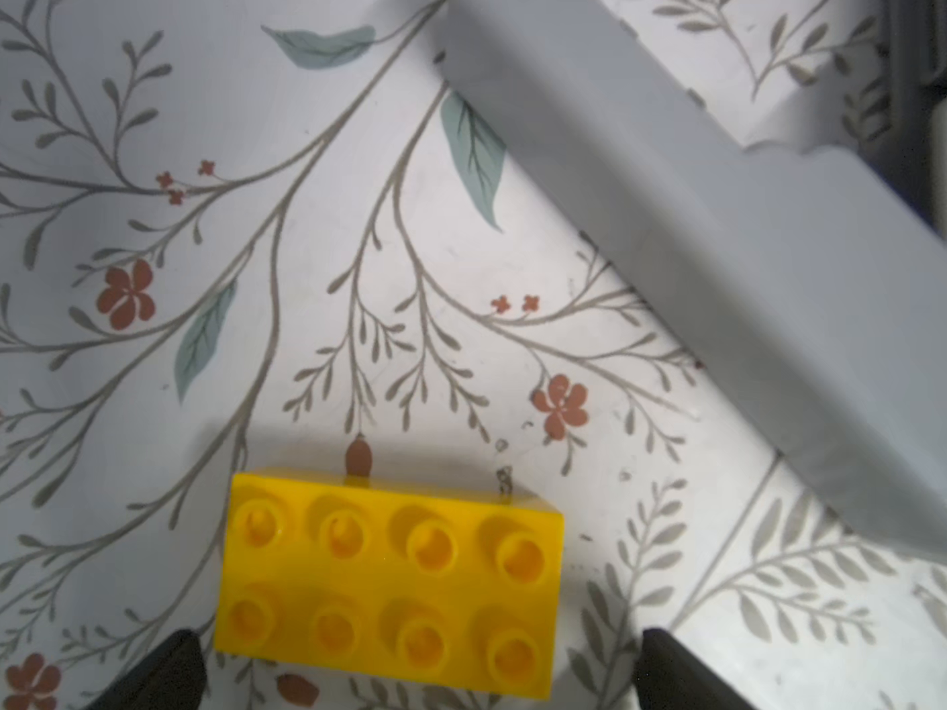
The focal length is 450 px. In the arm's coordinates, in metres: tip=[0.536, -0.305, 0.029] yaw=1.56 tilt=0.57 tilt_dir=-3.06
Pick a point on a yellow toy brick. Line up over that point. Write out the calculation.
Yellow toy brick: pixel (378, 578)
Going straight down, the gripper lands at: (416, 651)
Offset right in the picture ≈ -0.006 m
Offset up in the picture ≈ 0.017 m
Picture right, in the arm's axes = (cos(yaw), sin(yaw)) = (cos(1.56), sin(1.56)) = (0.011, 1.000)
Picture up, in the arm's axes = (-sin(yaw), cos(yaw)) = (-1.000, 0.011)
Move = offset right × picture right + offset up × picture up = -0.006 × (0.011, 1.000) + 0.017 × (-1.000, 0.011) = (-0.017, -0.006) m
New position = tip + move = (0.536, -0.305) + (-0.017, -0.006) = (0.519, -0.311) m
Distance to move = √((-0.017)² + (-0.006)²) = 0.018 m
Lined up before the move (within 0.02 m)? 0.018 < 0.02, so yes
